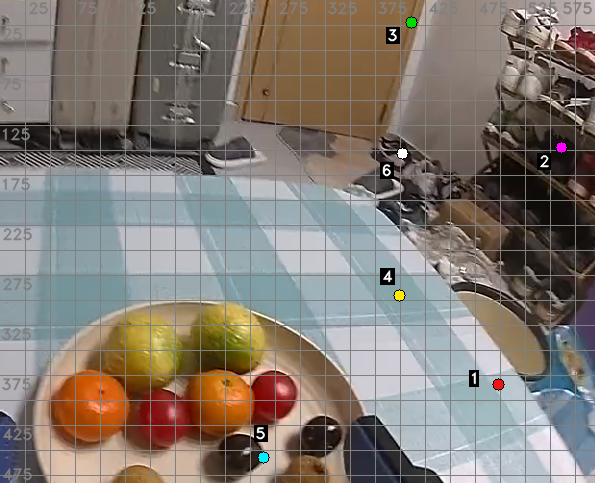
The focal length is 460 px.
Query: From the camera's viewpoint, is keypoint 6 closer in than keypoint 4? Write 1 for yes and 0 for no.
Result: 0
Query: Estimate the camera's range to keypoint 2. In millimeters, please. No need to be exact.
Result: About 1497 millimeters.
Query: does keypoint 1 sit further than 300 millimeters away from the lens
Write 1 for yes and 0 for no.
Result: 1
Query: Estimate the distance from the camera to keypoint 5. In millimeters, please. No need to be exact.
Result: About 235 millimeters.
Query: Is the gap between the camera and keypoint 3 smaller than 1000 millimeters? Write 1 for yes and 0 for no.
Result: 0
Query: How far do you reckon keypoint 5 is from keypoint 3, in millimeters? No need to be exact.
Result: About 2824 millimeters.
